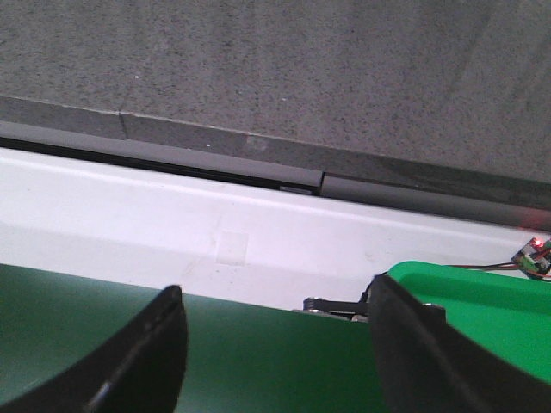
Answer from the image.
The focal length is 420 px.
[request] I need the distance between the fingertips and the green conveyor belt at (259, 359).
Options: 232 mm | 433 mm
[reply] 232 mm
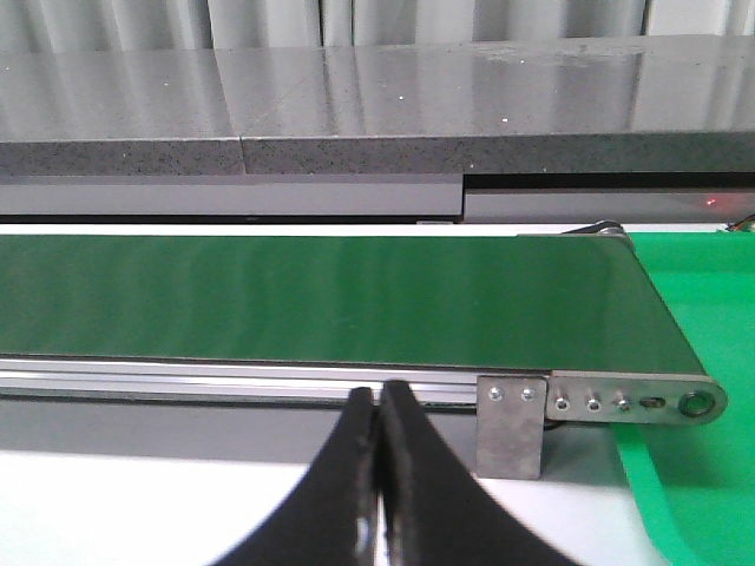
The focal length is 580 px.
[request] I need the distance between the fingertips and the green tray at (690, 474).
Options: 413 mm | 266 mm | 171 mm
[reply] 266 mm
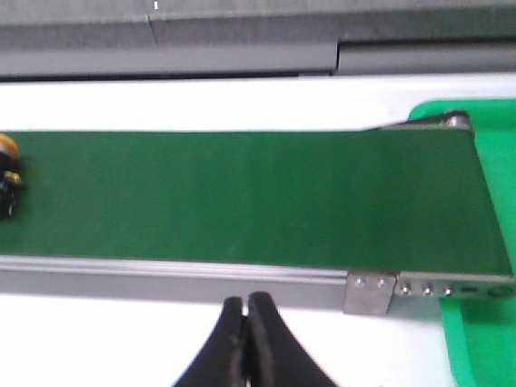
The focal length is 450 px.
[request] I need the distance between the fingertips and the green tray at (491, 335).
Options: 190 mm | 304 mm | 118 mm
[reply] 304 mm
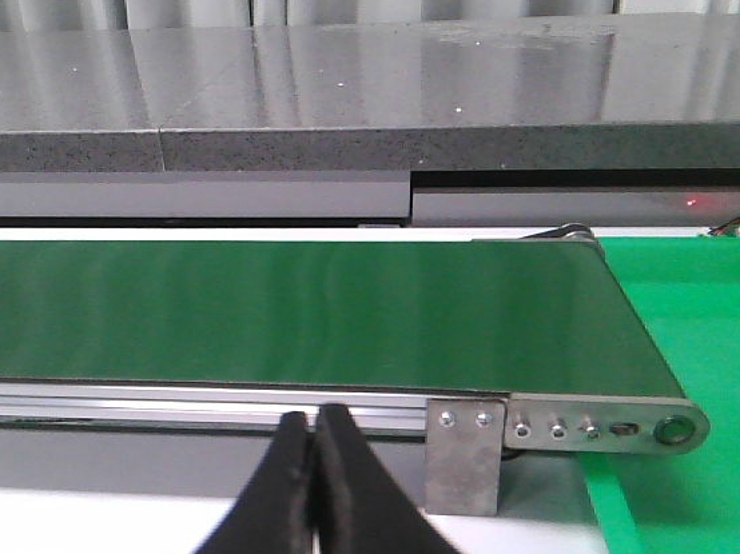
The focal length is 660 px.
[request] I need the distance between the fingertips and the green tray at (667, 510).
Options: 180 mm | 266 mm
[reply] 266 mm
